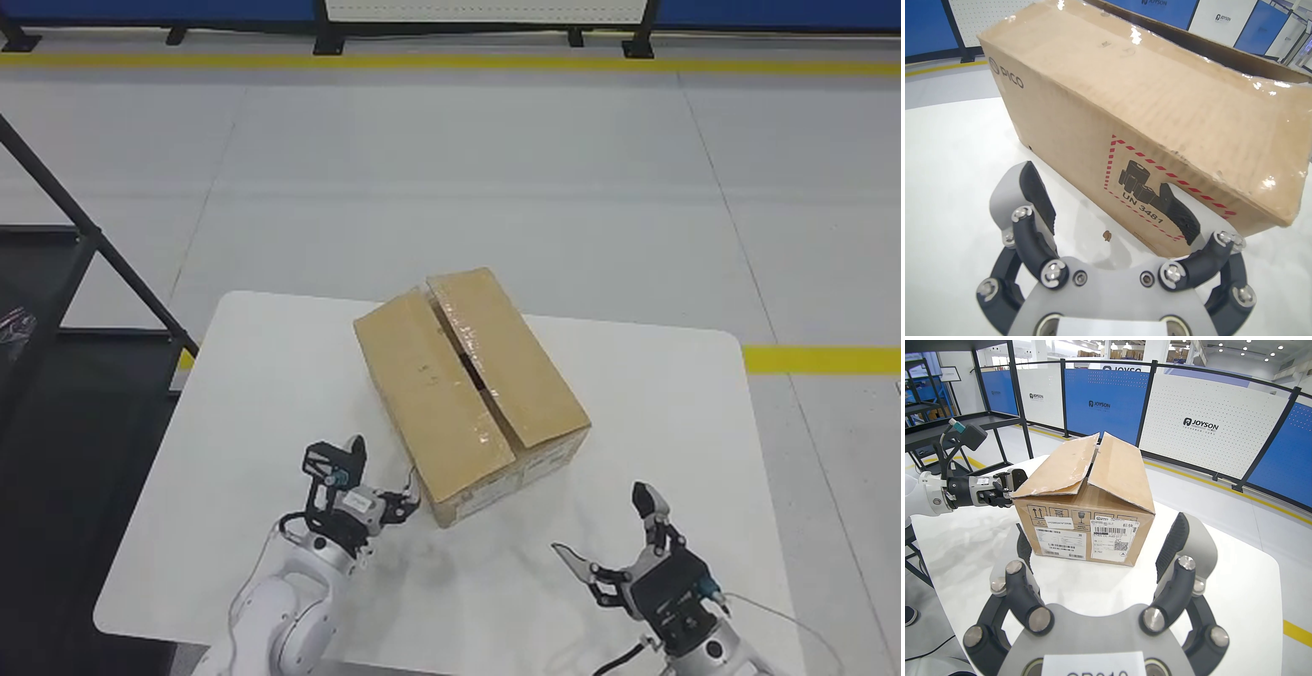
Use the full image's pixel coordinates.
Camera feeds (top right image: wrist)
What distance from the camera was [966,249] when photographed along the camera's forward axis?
19.2cm

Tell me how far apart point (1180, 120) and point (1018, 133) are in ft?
0.818

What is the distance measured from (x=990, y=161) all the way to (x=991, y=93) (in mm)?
1502

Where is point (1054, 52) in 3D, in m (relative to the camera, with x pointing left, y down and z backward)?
(0.049, -0.103, -0.139)

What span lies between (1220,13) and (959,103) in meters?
3.650

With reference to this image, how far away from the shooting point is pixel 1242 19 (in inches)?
95.45

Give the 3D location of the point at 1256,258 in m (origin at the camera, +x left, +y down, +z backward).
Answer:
(-0.230, 0.141, -0.227)

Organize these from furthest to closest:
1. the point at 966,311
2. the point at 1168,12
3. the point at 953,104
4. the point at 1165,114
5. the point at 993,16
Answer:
the point at 1168,12 → the point at 993,16 → the point at 953,104 → the point at 966,311 → the point at 1165,114

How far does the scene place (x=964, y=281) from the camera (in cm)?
17.3

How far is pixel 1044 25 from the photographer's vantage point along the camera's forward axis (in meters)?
0.157

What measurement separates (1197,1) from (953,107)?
125.69 inches

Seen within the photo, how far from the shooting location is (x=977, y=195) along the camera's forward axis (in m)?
0.231

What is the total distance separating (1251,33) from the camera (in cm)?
270.6

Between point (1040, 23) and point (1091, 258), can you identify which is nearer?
point (1040, 23)

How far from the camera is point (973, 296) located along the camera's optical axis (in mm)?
167

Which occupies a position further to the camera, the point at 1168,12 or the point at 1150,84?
the point at 1168,12

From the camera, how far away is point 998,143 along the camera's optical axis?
0.942 ft
